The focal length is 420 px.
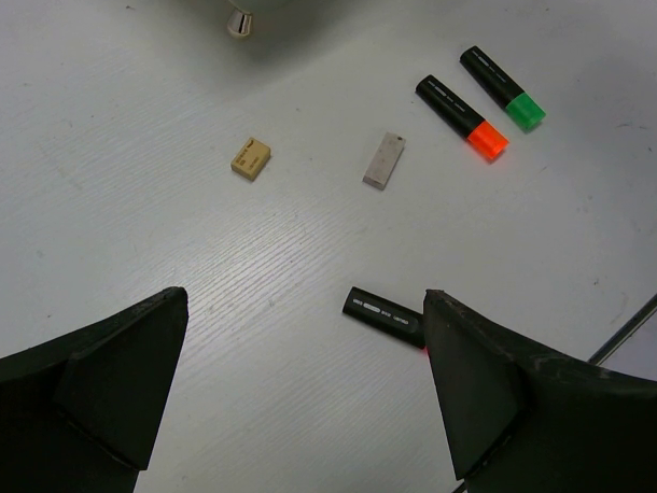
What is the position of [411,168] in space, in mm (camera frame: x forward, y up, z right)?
(405, 74, 79)

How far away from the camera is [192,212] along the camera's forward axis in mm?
362

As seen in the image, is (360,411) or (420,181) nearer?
(360,411)

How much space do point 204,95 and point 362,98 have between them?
0.153 metres

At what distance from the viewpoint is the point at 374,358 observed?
0.347 m

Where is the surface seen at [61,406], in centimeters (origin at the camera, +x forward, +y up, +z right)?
(7.7, -3.0, -5.0)

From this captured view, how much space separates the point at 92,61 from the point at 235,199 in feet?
0.642

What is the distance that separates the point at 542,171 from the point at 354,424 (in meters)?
0.304

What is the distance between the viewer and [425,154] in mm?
412

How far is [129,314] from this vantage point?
11.2cm

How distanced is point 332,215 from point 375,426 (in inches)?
7.06

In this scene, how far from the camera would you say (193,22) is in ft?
1.380

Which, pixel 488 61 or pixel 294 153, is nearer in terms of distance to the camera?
pixel 294 153

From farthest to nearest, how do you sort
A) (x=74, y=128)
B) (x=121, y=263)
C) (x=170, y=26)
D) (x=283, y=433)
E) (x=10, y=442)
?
1. (x=170, y=26)
2. (x=74, y=128)
3. (x=121, y=263)
4. (x=283, y=433)
5. (x=10, y=442)

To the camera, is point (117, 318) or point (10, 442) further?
point (117, 318)

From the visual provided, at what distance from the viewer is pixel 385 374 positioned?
34.4 centimetres

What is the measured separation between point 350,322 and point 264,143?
181 mm

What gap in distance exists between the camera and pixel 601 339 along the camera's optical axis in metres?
0.380

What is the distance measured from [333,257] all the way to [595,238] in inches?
10.13

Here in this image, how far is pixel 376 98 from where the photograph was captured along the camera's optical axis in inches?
16.65

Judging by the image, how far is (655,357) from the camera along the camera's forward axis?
37.9cm

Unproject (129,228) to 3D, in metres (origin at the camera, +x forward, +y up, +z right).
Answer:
(0.351, 0.015, -0.167)

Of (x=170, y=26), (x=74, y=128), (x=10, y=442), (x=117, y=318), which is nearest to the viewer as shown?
(x=10, y=442)
